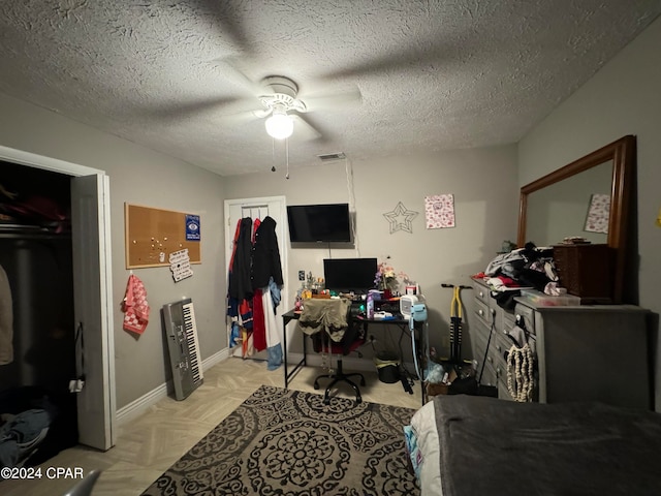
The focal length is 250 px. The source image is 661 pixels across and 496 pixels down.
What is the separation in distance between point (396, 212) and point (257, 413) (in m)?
2.39

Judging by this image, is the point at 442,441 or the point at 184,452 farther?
the point at 184,452

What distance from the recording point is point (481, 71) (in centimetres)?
143

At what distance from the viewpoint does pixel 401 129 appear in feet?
7.12

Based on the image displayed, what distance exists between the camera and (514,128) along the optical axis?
2.19 meters

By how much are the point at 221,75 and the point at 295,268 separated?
85.1 inches

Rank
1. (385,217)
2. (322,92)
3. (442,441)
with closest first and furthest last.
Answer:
1. (442,441)
2. (322,92)
3. (385,217)

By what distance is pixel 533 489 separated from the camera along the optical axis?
72cm

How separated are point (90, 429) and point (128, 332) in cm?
70

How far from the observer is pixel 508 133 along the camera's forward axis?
229cm

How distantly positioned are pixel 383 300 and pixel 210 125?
87.3 inches

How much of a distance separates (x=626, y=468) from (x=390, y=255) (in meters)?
2.20

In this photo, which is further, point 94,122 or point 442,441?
point 94,122

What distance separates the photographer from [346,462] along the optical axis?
1.69 metres

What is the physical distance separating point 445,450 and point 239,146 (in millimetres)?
2625

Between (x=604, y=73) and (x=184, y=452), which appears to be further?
(x=184, y=452)

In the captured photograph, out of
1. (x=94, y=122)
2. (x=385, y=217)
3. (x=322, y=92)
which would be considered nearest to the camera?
(x=322, y=92)

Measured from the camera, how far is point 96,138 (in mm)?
2027

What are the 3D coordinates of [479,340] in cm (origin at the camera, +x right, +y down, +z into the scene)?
(132, 82, 225)

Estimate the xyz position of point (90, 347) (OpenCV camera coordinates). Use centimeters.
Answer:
(-176, 73, 186)

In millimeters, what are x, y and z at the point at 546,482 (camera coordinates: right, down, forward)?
(635, 686, 744)

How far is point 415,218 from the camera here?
2809 millimetres

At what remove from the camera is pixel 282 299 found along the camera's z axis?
322 cm
